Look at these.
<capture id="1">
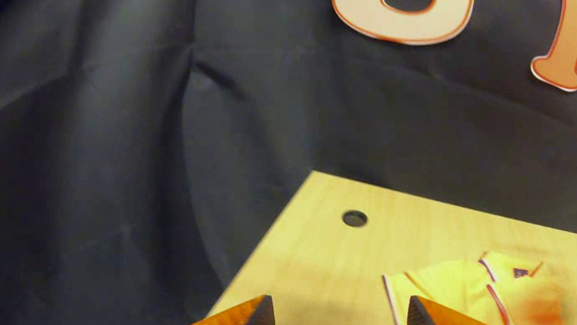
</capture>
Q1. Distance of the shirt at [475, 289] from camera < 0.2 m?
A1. no

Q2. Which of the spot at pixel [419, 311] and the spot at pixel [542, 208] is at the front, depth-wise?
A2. the spot at pixel [419, 311]

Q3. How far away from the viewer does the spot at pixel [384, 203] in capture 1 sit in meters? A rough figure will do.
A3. about 0.59 m

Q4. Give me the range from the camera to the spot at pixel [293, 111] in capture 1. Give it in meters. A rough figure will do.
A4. about 0.63 m

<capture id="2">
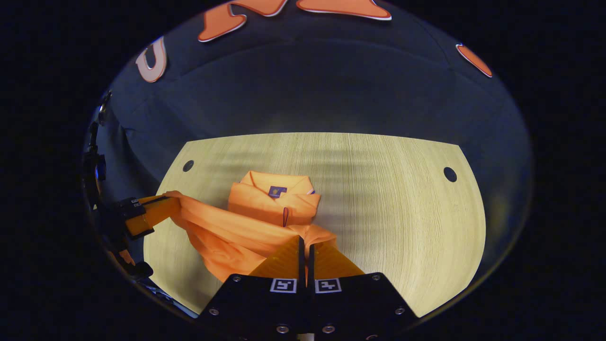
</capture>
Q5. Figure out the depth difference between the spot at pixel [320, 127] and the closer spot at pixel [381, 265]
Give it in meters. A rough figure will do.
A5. about 0.21 m

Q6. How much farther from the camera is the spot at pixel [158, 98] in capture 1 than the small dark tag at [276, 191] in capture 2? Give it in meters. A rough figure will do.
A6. 0.20 m

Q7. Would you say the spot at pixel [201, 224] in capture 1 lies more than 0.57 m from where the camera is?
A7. yes

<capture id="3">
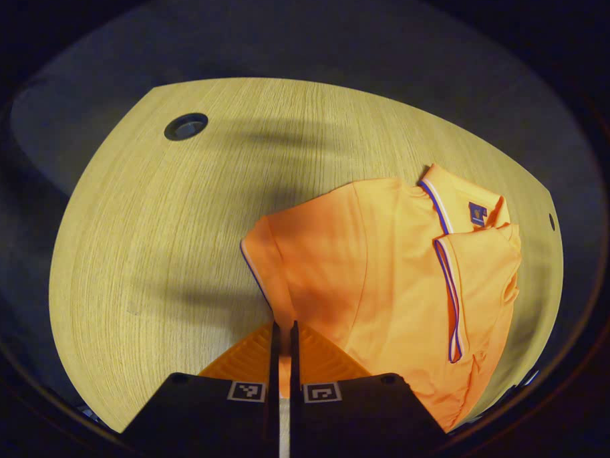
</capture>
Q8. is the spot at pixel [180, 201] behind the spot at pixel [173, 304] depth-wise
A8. yes

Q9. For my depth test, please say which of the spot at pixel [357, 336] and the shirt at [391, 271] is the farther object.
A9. the shirt at [391, 271]

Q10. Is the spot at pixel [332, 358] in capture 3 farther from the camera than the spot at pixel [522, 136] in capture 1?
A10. no

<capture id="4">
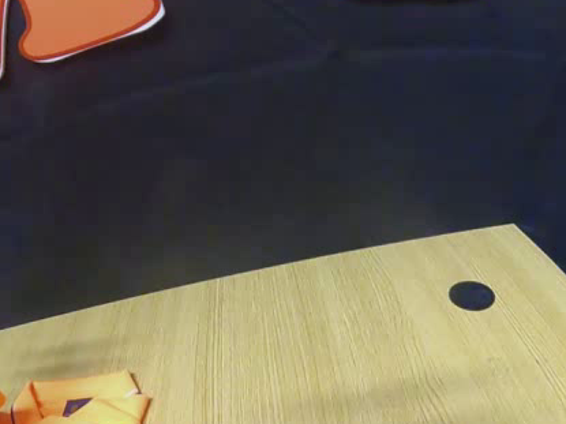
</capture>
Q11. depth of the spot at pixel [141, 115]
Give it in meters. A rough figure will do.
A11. about 0.44 m

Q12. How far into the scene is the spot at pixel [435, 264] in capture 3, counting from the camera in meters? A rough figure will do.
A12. about 0.18 m

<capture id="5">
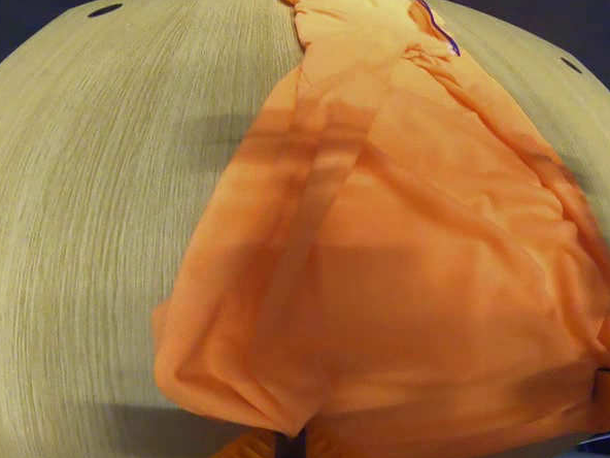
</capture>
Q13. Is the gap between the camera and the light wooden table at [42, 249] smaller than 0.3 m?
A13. yes

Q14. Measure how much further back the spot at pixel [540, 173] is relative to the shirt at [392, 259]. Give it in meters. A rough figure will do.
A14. about 0.04 m

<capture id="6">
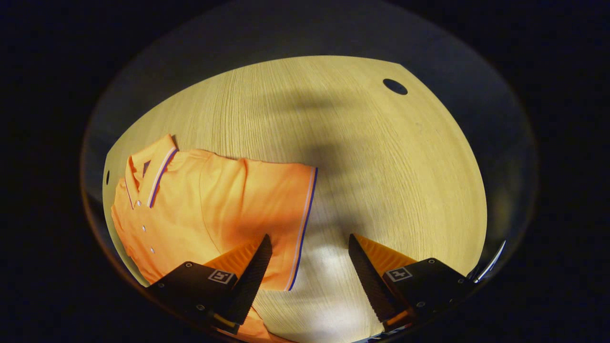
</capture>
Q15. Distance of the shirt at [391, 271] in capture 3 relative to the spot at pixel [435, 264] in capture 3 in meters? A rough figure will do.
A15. about 0.05 m

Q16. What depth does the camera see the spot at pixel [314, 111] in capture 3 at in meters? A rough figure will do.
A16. about 0.24 m

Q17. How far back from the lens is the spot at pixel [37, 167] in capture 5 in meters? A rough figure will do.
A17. about 0.17 m

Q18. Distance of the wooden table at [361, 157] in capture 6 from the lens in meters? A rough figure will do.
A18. about 0.16 m

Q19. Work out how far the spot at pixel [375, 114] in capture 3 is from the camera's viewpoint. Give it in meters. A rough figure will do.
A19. about 0.26 m

